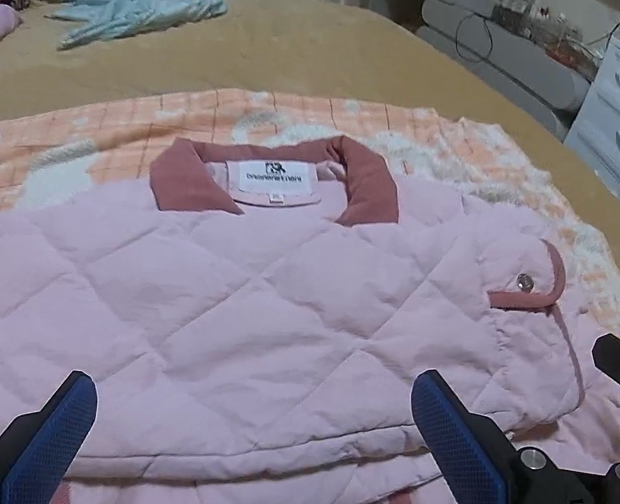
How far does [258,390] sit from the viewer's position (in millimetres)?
171

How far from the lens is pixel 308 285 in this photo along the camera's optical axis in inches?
8.59

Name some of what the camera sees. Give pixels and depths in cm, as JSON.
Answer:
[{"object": "light blue garment", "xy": [139, 14], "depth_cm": 76.4}, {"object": "pink quilted jacket", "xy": [227, 310], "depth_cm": 19.9}, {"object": "tan bed", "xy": [284, 52], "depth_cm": 73.7}]

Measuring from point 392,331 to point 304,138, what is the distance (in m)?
0.326

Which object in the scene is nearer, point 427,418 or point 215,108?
point 427,418

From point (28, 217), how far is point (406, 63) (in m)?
0.883

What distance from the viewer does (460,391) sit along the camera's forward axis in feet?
0.654

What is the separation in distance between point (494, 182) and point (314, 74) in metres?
0.376

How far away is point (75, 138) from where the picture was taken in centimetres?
40.7

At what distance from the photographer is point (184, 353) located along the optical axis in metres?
0.179

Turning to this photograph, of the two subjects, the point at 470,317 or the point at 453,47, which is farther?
the point at 453,47

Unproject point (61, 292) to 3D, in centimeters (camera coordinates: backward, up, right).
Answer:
(-18.8, -2.2, -14.1)

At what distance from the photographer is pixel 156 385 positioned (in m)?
0.164

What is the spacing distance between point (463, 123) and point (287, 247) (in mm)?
528

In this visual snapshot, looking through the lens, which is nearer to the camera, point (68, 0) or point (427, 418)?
point (427, 418)

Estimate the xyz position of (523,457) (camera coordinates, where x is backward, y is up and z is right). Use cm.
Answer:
(-6.8, -4.4, 4.9)

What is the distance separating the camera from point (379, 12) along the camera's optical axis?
243.7cm

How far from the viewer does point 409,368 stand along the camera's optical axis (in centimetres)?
19.7
